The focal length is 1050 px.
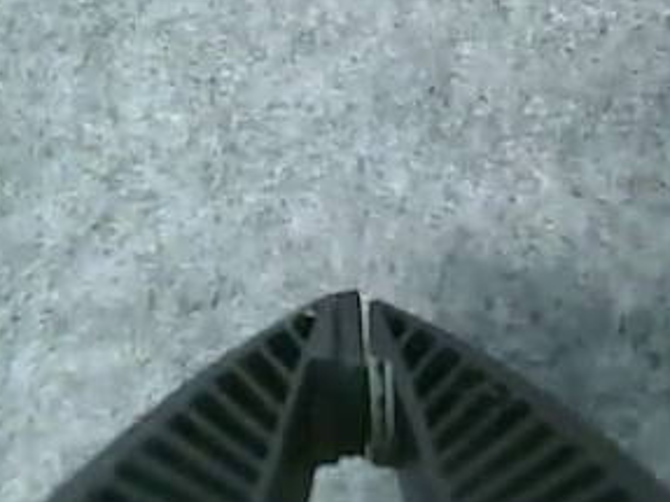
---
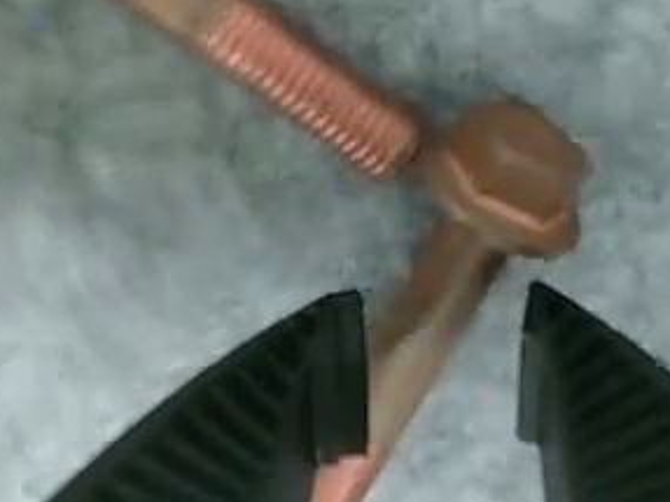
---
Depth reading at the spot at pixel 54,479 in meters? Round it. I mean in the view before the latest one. 0.17 metres
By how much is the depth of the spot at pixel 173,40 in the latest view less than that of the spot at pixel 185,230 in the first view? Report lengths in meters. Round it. 0.06 metres
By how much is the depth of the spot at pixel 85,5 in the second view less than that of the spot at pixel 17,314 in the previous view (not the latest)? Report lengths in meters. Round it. 0.05 metres
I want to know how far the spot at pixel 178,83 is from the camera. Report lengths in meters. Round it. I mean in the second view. 0.13 metres
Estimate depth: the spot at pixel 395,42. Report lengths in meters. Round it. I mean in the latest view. 0.12 metres
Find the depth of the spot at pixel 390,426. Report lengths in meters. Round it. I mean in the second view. 0.13 metres
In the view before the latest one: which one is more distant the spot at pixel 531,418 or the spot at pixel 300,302 the spot at pixel 300,302
